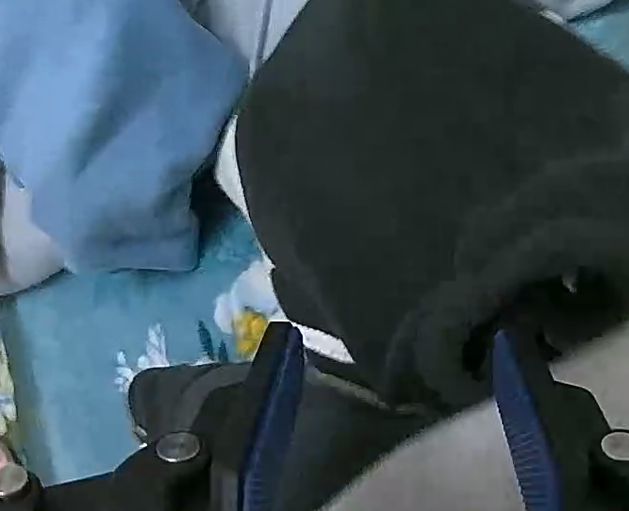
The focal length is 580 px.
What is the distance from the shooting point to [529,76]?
13.0cm

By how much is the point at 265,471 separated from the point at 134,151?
150mm

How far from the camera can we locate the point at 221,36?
0.208m

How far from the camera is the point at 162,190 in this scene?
0.212 m

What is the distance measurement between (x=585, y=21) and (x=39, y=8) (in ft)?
0.647

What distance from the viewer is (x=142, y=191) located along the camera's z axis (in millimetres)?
212

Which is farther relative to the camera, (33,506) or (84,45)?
(84,45)

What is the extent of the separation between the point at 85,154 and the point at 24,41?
0.057 metres

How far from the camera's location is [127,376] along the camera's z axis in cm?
38.3

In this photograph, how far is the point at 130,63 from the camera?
183mm

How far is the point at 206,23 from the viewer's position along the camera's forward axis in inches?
8.27

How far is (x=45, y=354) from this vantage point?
49.2cm

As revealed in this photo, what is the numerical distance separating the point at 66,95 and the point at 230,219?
0.104m

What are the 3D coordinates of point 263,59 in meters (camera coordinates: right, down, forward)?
(-0.020, -0.070, 0.201)

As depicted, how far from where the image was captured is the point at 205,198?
289 mm

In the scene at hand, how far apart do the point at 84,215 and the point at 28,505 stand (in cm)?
17.0

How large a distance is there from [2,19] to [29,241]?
0.672ft

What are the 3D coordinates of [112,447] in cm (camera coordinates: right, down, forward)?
(-16.0, 15.2, 41.9)

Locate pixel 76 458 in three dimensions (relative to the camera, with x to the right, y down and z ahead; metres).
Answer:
(-0.219, 0.187, 0.477)
